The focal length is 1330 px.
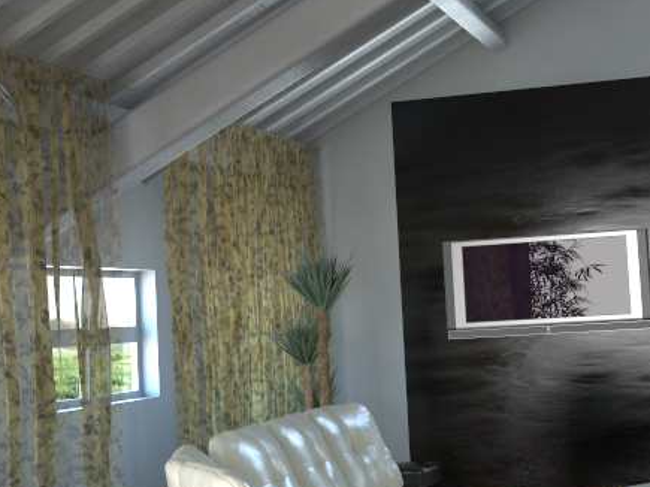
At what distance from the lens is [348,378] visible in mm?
10709

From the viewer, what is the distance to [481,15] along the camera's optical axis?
31.5 ft

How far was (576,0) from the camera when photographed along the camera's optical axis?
1020 cm

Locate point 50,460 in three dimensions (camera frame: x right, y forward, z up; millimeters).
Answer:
(-2768, 13837, -2198)

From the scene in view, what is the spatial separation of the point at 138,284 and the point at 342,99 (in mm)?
2093

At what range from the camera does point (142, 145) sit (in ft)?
25.4

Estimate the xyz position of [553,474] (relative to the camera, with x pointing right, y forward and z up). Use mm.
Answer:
(1467, 8458, -1481)

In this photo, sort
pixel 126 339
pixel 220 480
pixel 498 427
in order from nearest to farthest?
pixel 220 480 → pixel 498 427 → pixel 126 339

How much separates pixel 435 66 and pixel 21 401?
166 inches

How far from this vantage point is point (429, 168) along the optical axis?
347 inches

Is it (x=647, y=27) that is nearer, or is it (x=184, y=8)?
(x=184, y=8)

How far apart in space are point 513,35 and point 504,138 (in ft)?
6.50

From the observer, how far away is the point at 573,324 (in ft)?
27.6

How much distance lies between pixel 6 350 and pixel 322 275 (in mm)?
6684

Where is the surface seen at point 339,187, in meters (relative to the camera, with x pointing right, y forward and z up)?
(0.13, 10.80, 0.46)

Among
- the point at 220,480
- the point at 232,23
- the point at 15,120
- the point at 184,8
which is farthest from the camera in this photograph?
the point at 15,120

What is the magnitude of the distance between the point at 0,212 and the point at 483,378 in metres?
6.72

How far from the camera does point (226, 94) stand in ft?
24.9

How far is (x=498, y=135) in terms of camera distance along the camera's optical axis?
867 cm

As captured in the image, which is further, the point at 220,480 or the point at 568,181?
the point at 568,181

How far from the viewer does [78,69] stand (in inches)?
300

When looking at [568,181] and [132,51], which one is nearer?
[132,51]

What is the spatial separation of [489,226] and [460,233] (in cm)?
20
